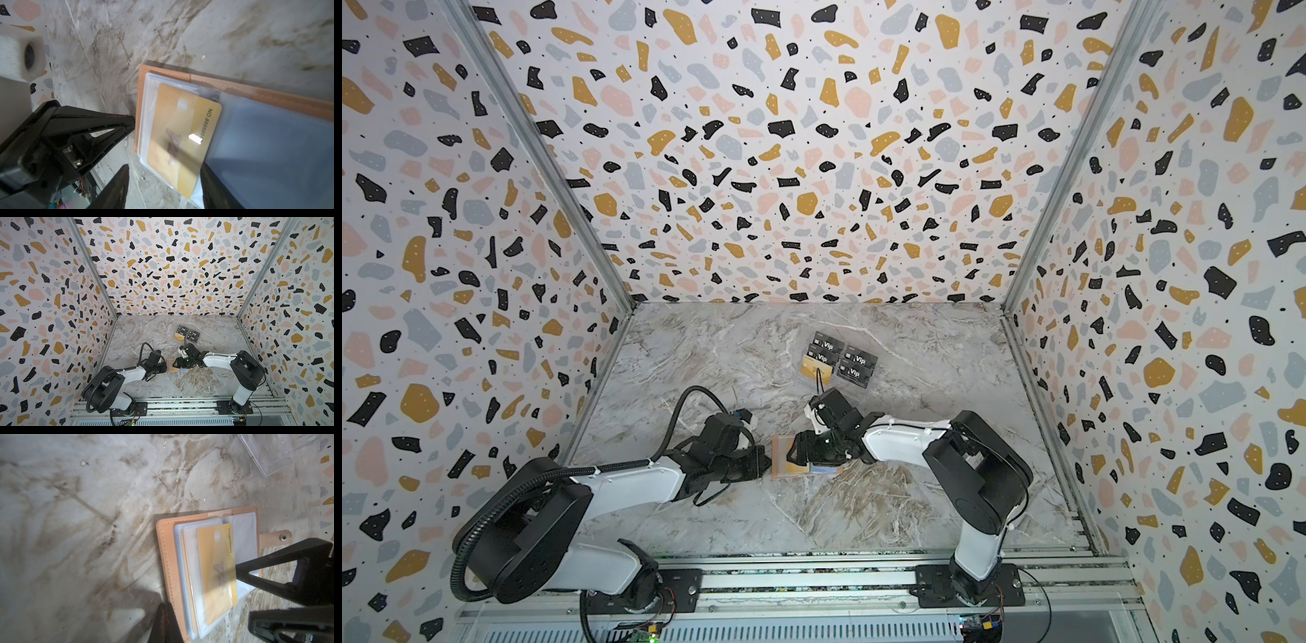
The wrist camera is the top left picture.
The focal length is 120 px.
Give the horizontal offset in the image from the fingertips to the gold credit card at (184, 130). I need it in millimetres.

Right: 16 millimeters

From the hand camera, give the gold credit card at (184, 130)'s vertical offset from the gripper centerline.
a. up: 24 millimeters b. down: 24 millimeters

a.

